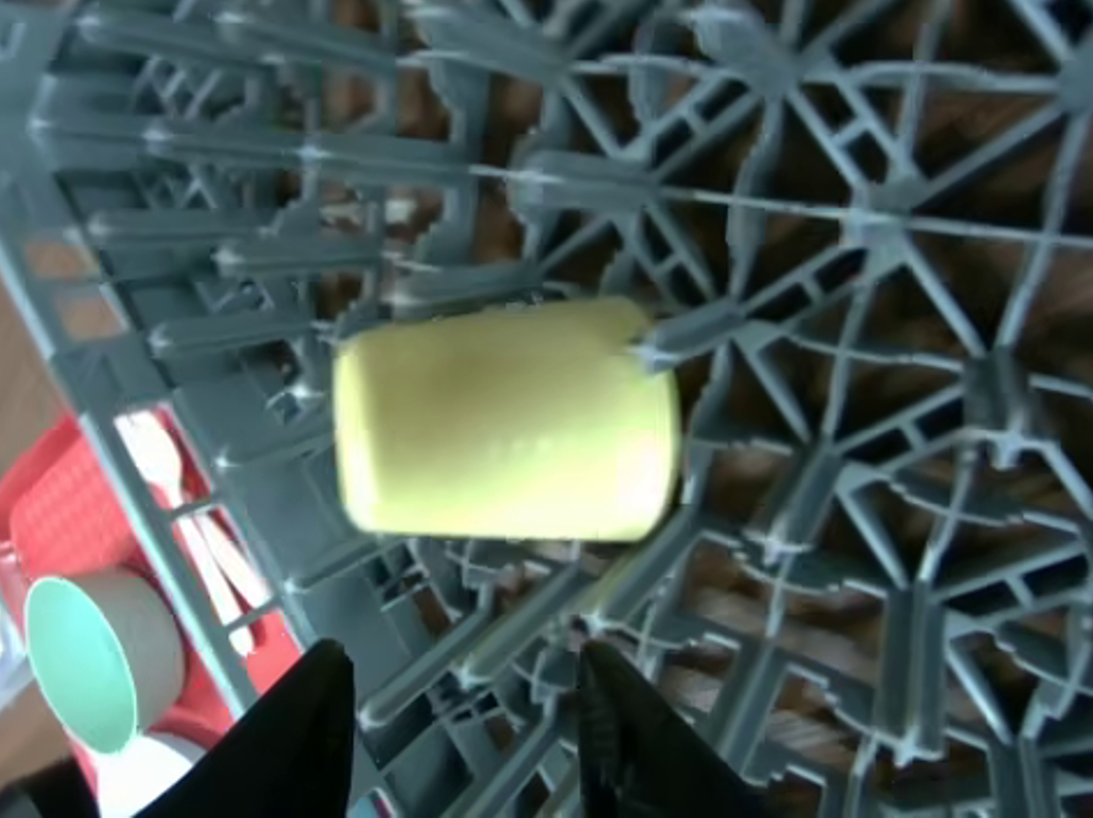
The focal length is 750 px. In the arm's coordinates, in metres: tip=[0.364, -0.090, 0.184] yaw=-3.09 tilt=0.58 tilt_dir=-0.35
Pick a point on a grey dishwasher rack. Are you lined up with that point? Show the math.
Grey dishwasher rack: pixel (932, 287)
Where the gripper would land: (750, 406)
Offset right in the picture ≈ 0.047 m
Offset up in the picture ≈ 0.042 m
Picture right, in the arm's axes = (cos(yaw), sin(yaw)) = (cos(-3.09), sin(-3.09)) = (-0.999, -0.052)
Picture up, in the arm's axes = (-sin(yaw), cos(yaw)) = (0.052, -0.999)
Move = offset right × picture right + offset up × picture up = 0.047 × (-0.999, -0.052) + 0.042 × (0.052, -0.999) = (-0.045, -0.044) m
New position = tip + move = (0.364, -0.090) + (-0.045, -0.044) = (0.319, -0.134) m
Length of the move = √((-0.045)² + (-0.044)²) = 0.063 m
Lined up (within 0.02 m)? 0.063 ≥ 0.02, so no
